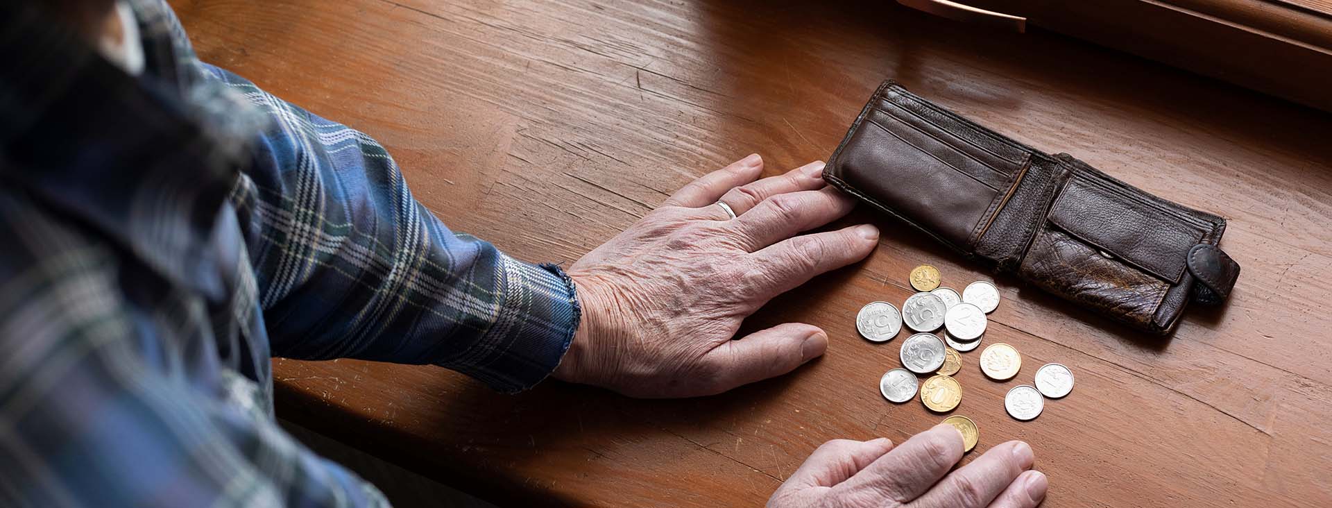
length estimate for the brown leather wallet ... 22.0 centimetres
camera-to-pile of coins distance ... 54.8 centimetres
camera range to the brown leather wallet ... 56.3 centimetres
